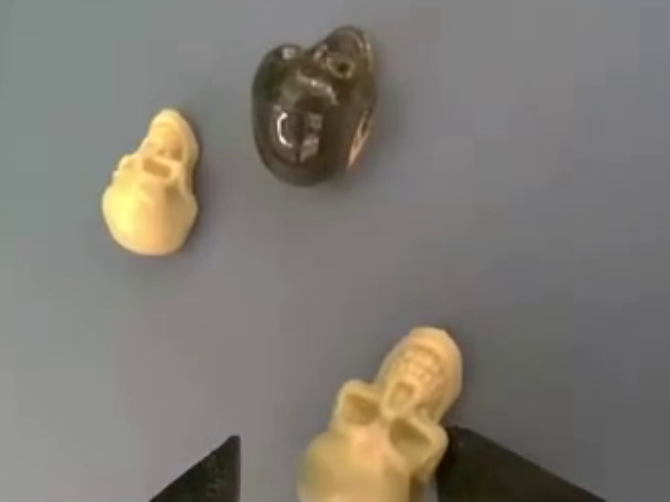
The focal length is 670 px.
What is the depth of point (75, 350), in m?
0.134
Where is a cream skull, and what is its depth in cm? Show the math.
Pixel: (381, 447)
Edge pixels: (335, 408), (440, 457)
Size in pixels = √((440 - 335)² + (457 - 408)²) = 116 px
Physical size ≈ 1.6 cm
Depth = focal length × physical size / size in pixels = 670 × 1.6 / 116 = 9.2 cm
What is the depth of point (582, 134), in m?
0.092
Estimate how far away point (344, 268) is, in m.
0.109
